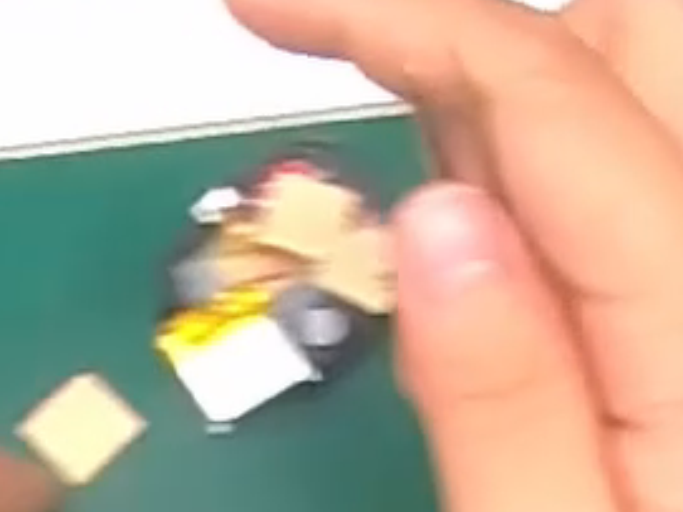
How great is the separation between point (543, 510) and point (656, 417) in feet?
0.06

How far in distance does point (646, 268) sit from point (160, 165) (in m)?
0.14

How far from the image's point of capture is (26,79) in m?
0.31

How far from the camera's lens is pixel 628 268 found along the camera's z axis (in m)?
0.19

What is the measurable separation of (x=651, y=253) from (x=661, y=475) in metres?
0.03

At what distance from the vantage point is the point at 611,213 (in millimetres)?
187

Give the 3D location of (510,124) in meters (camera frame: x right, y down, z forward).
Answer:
(0.020, -0.015, 0.188)

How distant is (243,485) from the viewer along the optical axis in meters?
0.29

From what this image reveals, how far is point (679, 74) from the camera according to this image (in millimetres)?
215

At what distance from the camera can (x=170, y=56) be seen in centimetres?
31.2

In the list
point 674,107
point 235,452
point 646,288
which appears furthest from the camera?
point 235,452

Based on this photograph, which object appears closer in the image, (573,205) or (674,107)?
(573,205)

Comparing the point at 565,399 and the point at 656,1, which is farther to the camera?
the point at 656,1

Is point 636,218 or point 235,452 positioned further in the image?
point 235,452

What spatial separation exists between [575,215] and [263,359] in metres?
0.10

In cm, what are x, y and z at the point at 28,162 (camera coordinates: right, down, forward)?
(-6.1, -1.8, 31.2)

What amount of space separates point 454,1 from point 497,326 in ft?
0.13

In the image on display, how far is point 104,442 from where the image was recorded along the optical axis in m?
0.29

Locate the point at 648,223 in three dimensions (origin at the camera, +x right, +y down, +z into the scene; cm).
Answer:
(3.6, -0.4, 18.8)

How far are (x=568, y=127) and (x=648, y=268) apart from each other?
0.02 metres

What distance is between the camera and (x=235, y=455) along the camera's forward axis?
0.29 m

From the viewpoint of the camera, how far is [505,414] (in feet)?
0.62

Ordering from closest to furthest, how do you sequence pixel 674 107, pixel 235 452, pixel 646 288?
pixel 646 288 → pixel 674 107 → pixel 235 452
